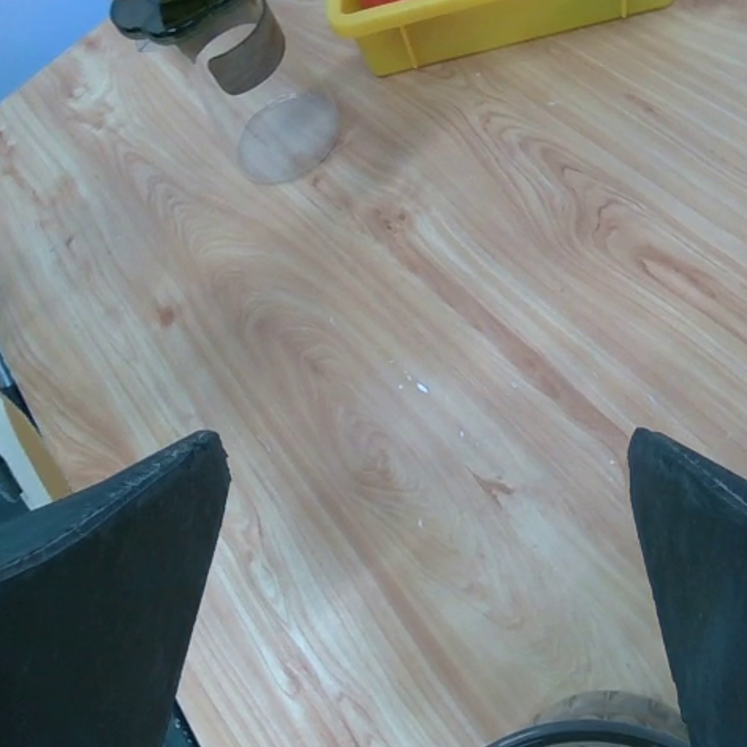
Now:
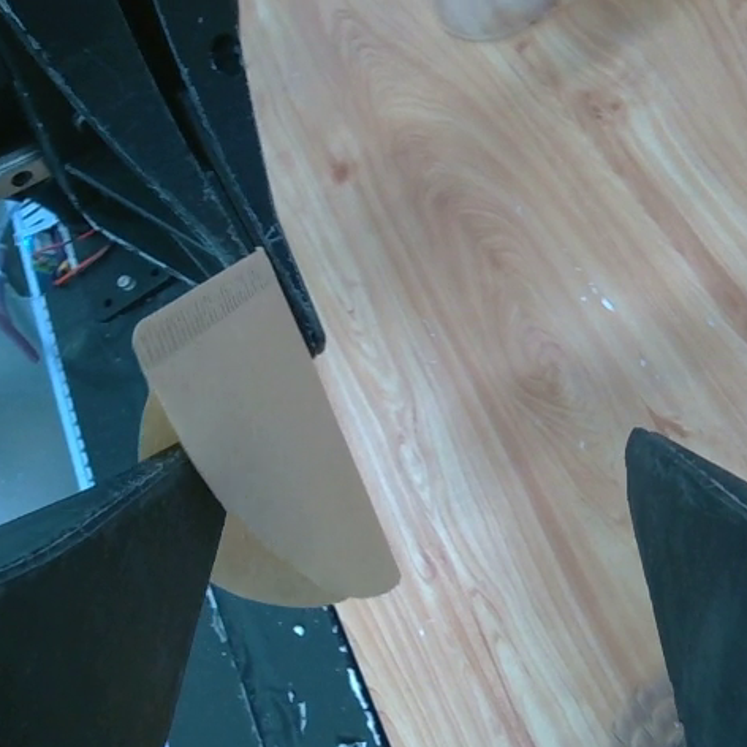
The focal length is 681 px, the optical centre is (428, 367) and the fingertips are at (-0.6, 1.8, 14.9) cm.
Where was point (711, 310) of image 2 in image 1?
[513, 374]
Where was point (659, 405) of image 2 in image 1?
[483, 469]
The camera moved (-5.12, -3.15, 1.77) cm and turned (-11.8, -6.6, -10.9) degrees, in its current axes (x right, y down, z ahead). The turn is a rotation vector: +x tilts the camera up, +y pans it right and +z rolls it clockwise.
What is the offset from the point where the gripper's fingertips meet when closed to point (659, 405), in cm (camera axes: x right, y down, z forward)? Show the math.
In image 1: (483, 469)
Lens distortion: small
Without the rotation = (483, 469) rotated by (11.8, 6.6, 10.9) degrees = (555, 345)
Shift in x = 555 − 659 = -104 px
Pixels from centre = 555 − 428 = 127 px
Depth = (focal length × move right − pixels from centre × move ahead) / shift = (681 × (-5.12) − 127 × 1.77) / (-104) = (-3486.72 − 224.79) / (-104) = -3711.51 / (-104) = 35.7 cm
Right of the camera = (x − centre x) × depth / focal length = (659 − 428) × 35.7 / 681 = 12.1 cm
Down from the camera = (y − centre y) × depth / focal length = (405 − 367) × 35.7 / 681 = 2.0 cm
Offset = (right, down, depth) − fingertips = (12.1, 2.0, 35.7) − (-0.6, 1.8, 14.9) = (12.7, 0.2, 20.8) cm
If I closed now, would that point be between the fingertips? no
